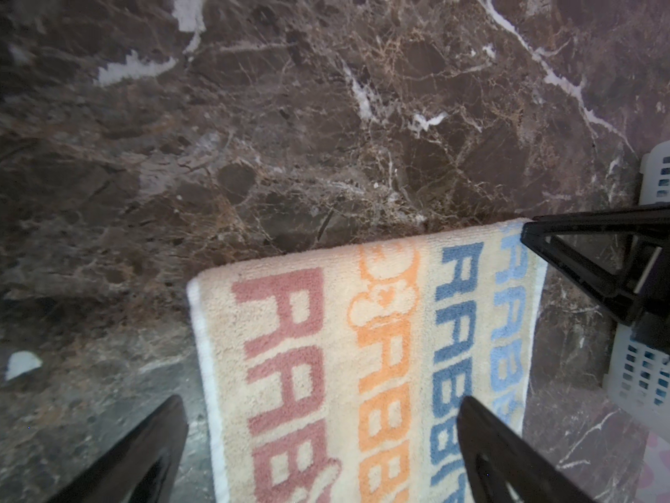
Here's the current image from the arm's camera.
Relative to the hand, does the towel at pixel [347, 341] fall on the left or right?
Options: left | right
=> right
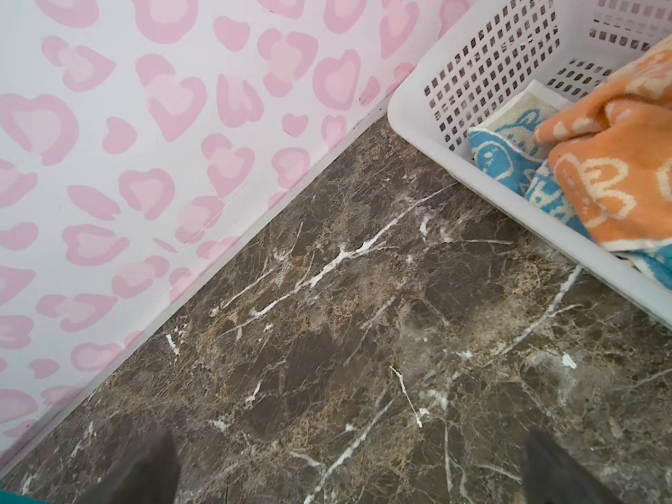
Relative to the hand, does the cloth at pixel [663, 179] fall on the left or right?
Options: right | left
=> right
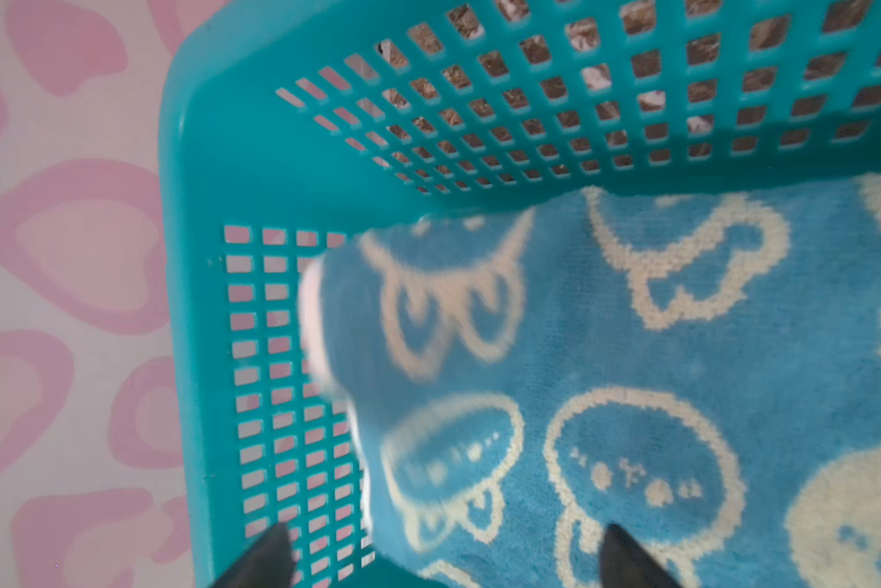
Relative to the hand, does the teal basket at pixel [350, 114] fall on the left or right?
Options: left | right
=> left
